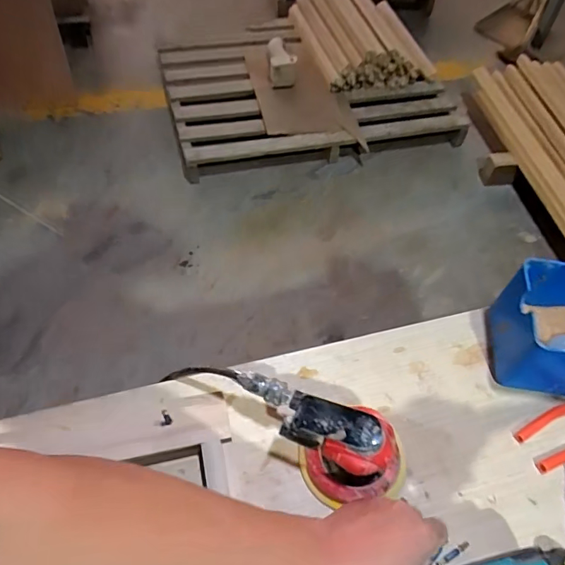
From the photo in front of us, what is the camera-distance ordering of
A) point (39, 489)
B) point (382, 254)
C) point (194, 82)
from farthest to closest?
point (194, 82), point (382, 254), point (39, 489)

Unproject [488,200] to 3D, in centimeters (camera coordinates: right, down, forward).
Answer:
(82.7, -32.4, 183.0)

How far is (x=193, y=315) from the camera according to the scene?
1462 mm

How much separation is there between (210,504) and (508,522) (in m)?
0.340

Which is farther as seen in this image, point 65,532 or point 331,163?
point 331,163

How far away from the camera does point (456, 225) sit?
1.714 m

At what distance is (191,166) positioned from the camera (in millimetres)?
1728

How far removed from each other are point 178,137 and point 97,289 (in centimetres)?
68.7

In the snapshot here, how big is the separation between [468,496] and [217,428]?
278 mm

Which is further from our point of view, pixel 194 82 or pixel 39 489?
pixel 194 82

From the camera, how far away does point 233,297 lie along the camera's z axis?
1513 millimetres

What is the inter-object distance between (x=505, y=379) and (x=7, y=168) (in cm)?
176.7

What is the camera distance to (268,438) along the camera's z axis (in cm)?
49.0

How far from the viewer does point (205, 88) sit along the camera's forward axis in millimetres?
1908

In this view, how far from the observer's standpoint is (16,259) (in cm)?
150.6

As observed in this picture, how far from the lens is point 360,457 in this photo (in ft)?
1.327

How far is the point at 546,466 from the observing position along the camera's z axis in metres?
0.474

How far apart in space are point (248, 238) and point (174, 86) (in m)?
0.737

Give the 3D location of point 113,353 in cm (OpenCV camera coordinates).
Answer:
(-50.7, 21.8, 135.4)

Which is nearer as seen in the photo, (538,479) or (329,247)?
(538,479)

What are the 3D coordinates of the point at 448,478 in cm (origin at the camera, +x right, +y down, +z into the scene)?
(18.1, 21.5, 47.1)

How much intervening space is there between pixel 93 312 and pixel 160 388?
3.261 feet

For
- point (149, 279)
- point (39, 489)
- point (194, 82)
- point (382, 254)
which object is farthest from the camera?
point (194, 82)
